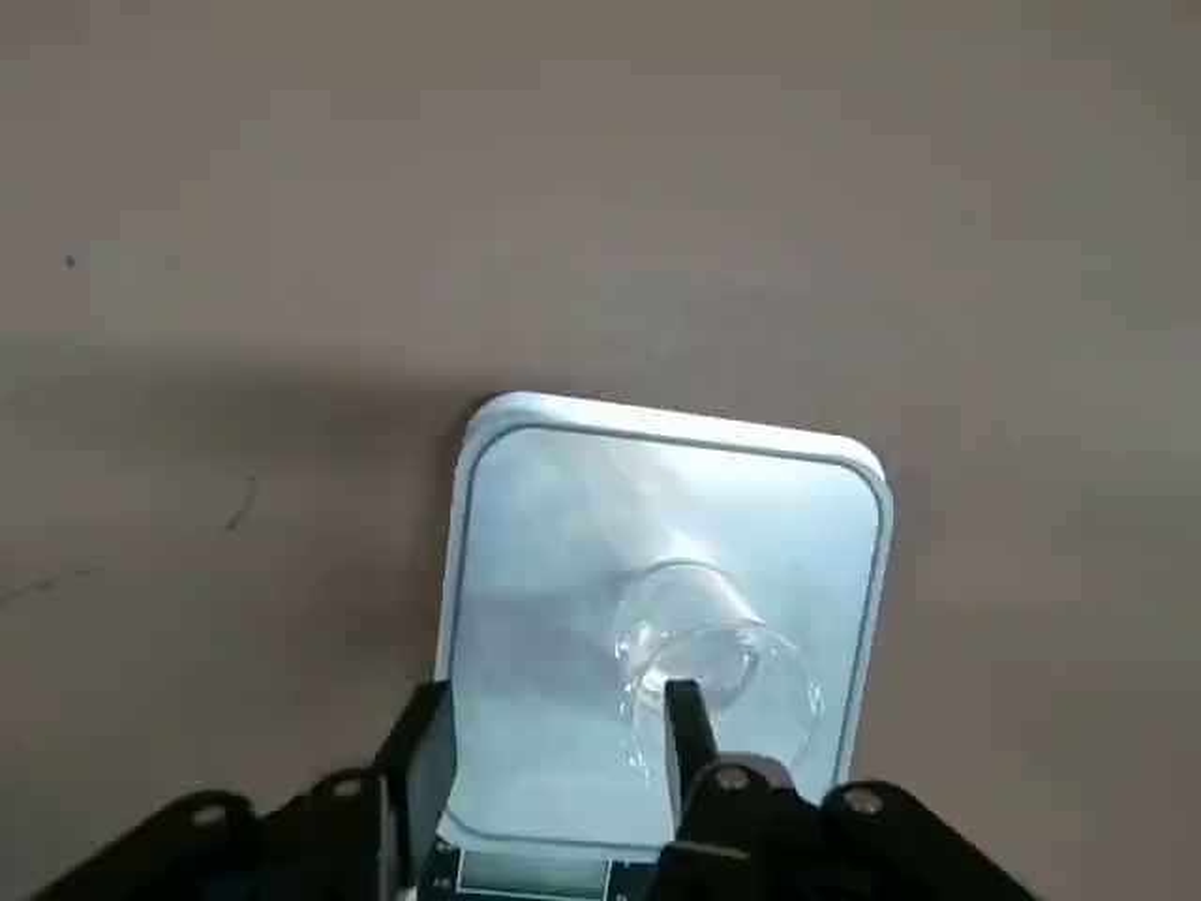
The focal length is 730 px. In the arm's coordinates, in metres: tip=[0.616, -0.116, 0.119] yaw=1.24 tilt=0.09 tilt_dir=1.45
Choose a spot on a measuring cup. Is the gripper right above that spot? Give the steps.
Measuring cup: at (723, 657)
Going straight down, the gripper lands at: (554, 602)
Error right in the image ≈ 0.048 m
Error up in the image ≈ -0.009 m
Image right, in the arm's axes = (cos(yaw), sin(yaw)) = (cos(1.24), sin(1.24)) = (0.325, 0.946)
Image up, in the arm's axes = (-sin(yaw), cos(yaw)) = (-0.946, 0.325)
Move = error right · image right + error up · image up = 0.048 · (0.325, 0.946) + (-0.009) · (-0.946, 0.325) = (0.024, 0.042) m
Target = tip + move = (0.616, -0.116) + (0.024, 0.042) = (0.640, -0.074) m
Length of the move = √(0.024² + 0.042²) = 0.048 m
Lined up (within 0.02 m)? 0.048 ≥ 0.02, so no
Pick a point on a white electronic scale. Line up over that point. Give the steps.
White electronic scale: at (492, 618)
Going straight down, the gripper lands at: (554, 602)
Error right in the image ≈ -0.020 m
Error up in the image ≈ -0.005 m
Image right, in the arm's axes = (cos(yaw), sin(yaw)) = (cos(1.24), sin(1.24)) = (0.325, 0.946)
Image up, in the arm's axes = (-sin(yaw), cos(yaw)) = (-0.946, 0.325)
Move = error right · image right + error up · image up = -0.020 · (0.325, 0.946) + (-0.005) · (-0.946, 0.325) = (-0.002, -0.021) m
Target = tip + move = (0.616, -0.116) + (-0.002, -0.021) = (0.614, -0.137) m
Length of the move = √((-0.002)² + (-0.021)²) = 0.021 m
Lined up to begin with (within 0.02 m)? 0.021 ≥ 0.02, so no
